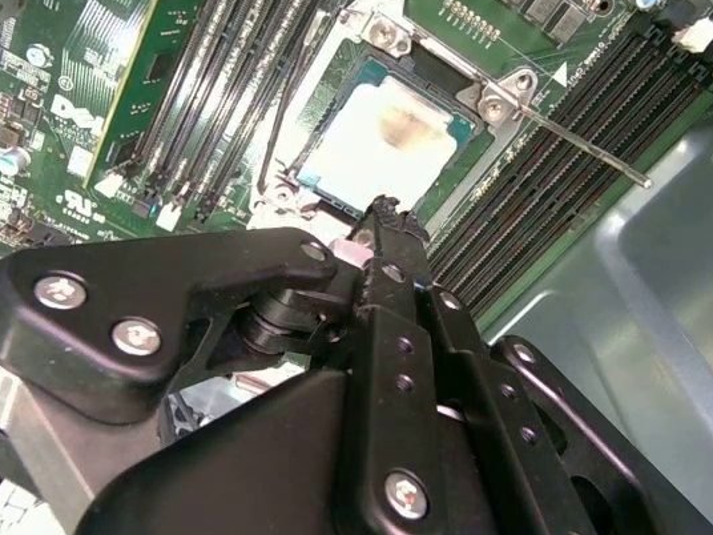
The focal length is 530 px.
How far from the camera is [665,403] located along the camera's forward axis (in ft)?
0.508

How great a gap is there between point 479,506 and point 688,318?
0.405 feet

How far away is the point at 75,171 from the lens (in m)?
0.207

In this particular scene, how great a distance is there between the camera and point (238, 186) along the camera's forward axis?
0.209 meters

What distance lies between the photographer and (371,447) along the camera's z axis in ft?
0.218

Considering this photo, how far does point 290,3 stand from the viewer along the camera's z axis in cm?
17.1

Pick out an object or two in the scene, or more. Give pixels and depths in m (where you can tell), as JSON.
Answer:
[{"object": "thin metal locking lever", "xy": [585, 148]}, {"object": "cpu", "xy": [379, 151], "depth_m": 0.192}]

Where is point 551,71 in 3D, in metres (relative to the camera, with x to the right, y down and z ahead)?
(0.067, -0.068, 0.182)

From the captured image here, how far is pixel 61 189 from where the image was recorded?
0.212 m

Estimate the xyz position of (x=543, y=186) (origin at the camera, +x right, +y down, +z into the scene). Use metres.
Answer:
(0.072, -0.031, 0.205)

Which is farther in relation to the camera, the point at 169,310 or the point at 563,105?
the point at 563,105

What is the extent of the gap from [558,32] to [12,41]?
18.5 centimetres

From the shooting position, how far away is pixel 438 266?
0.742 ft

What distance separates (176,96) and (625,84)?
0.157 metres

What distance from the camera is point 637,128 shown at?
19.1 cm

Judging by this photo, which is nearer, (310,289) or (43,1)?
(310,289)

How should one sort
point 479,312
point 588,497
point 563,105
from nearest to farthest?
point 588,497 < point 563,105 < point 479,312

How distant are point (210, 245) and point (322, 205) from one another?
0.115m
